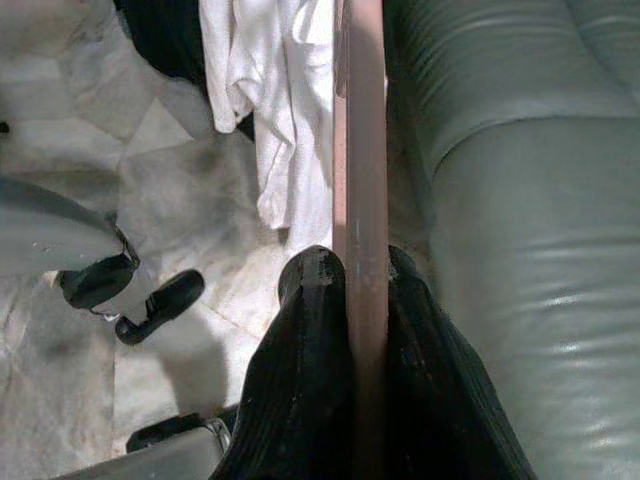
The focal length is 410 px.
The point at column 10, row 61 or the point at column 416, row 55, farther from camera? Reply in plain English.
The point at column 10, row 61, it's more distant.
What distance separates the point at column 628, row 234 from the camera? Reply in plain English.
44.0 centimetres.
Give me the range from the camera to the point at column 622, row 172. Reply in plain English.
Looks like 47.1 centimetres.
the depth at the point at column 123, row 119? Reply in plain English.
It's 95.5 centimetres away.
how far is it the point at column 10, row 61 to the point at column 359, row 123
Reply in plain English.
Looks like 131.0 centimetres.
